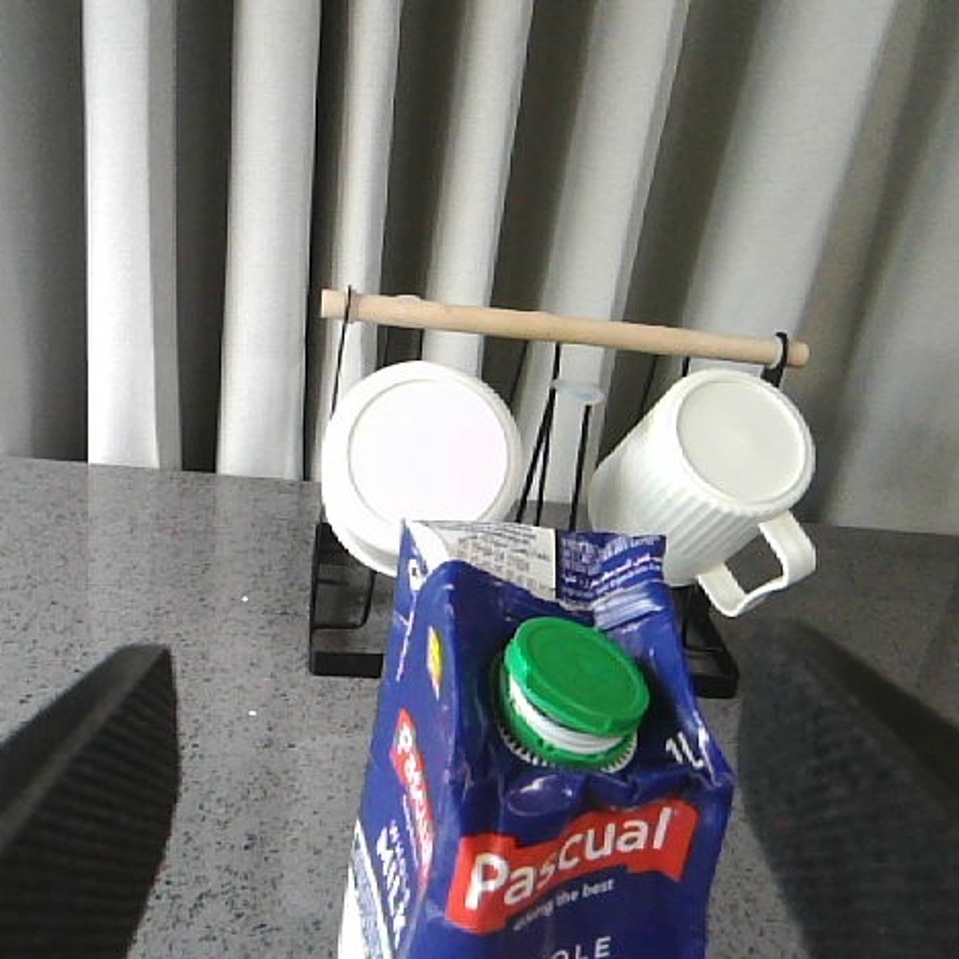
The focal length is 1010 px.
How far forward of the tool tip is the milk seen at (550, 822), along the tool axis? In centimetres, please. 5.7
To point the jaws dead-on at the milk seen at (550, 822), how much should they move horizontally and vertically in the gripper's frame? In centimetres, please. right: 1.5; down: 6.1
